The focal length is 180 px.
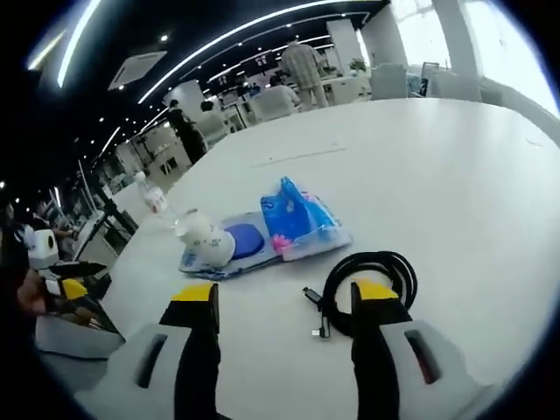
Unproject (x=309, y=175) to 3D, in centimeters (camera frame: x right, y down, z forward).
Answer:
(5.8, -7.1, 40.6)

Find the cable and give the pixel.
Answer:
(378,276)

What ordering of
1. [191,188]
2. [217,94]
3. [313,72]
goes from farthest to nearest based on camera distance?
[217,94] → [313,72] → [191,188]

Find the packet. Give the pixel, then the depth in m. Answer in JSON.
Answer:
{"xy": [304, 220], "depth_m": 0.237}

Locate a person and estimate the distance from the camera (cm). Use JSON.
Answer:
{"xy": [303, 63], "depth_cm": 189.5}

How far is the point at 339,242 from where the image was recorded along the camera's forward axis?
0.742 feet

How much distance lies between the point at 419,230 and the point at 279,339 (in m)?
0.229

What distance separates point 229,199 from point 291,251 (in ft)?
0.913

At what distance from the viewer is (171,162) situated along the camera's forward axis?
4.269 meters

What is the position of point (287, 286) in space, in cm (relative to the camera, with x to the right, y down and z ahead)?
(0.5, 10.2, 22.2)

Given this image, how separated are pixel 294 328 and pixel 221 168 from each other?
603 mm

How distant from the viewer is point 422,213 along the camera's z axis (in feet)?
0.736

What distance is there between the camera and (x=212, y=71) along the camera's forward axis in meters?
4.137

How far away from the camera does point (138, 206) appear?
1.565 m

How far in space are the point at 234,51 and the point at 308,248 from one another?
5778mm

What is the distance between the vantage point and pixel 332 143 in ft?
1.635

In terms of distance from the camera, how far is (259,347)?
16.5cm

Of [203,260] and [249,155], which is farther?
[249,155]

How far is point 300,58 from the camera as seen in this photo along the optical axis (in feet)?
6.059

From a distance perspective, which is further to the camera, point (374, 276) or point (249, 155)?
point (249, 155)
